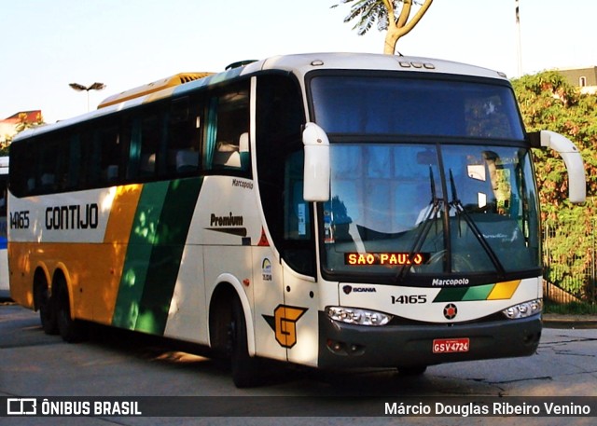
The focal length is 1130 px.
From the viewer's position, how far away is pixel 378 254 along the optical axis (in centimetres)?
1026

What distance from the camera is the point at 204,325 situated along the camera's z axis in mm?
12906

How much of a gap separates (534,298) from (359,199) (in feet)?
6.81

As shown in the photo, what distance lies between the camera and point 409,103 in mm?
10883

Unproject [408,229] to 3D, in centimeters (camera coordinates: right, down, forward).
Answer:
(100, 15, 1034)

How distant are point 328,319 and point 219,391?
2228 millimetres

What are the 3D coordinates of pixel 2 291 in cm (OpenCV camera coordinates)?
(-756, 200, 2886)

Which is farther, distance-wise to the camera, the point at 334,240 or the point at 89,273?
the point at 89,273

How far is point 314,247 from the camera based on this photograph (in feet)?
34.1

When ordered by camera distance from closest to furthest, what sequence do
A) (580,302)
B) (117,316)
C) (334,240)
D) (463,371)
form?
(334,240) → (463,371) → (117,316) → (580,302)

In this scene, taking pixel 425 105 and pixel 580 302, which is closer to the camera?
pixel 425 105

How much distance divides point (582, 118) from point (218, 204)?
1635cm

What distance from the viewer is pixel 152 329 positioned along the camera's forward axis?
14.4 m

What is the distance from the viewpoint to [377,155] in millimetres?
10469

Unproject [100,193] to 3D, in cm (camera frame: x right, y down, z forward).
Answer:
(-286, -28, 1633)

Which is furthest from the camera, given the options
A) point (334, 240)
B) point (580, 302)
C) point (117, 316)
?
point (580, 302)

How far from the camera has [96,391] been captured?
12141 millimetres

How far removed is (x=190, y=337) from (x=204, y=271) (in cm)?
87

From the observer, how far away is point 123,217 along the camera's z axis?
606 inches

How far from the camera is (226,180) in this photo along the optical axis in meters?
12.3

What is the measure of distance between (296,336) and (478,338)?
5.63 ft

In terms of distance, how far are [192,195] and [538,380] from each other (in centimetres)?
443

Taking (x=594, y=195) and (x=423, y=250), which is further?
(x=594, y=195)
